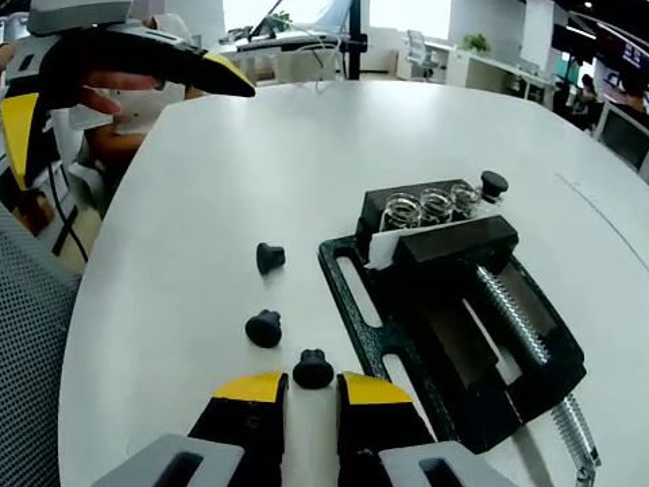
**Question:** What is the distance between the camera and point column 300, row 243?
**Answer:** Roughly 18.9cm

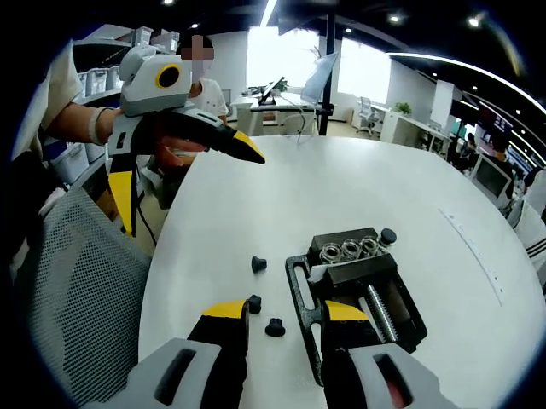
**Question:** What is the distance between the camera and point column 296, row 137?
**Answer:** Roughly 54.8cm

